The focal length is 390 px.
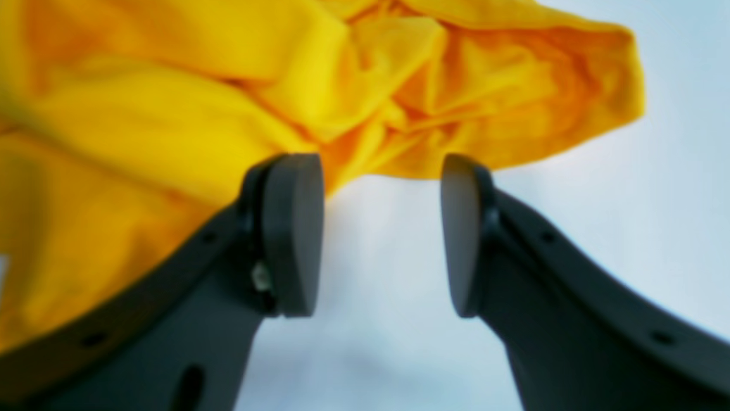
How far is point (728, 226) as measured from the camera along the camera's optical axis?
0.622 feet

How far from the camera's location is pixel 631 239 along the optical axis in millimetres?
192

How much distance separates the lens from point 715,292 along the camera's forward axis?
18.2cm

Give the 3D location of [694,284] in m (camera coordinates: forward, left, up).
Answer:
(0.183, -0.163, -0.039)

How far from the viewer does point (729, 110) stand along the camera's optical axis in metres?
0.207

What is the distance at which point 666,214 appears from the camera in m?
0.194

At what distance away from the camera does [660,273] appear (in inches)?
7.32

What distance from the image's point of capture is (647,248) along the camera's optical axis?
0.190 metres

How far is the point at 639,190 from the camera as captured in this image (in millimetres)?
198

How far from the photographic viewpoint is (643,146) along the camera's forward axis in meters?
0.204
